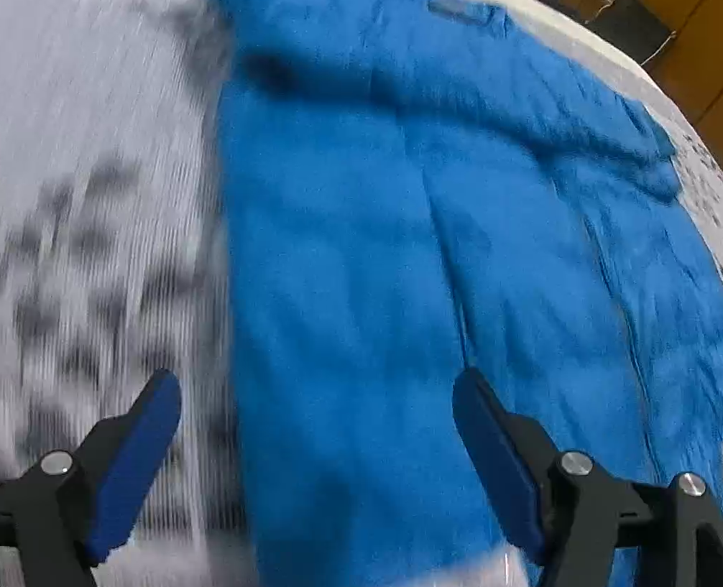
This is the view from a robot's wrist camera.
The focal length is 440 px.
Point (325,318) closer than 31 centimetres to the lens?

yes

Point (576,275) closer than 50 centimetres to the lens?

yes

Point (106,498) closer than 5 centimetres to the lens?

no

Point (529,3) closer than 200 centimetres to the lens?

yes

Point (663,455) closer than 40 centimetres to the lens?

yes

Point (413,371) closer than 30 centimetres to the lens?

yes

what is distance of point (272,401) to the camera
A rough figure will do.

approximately 14 centimetres

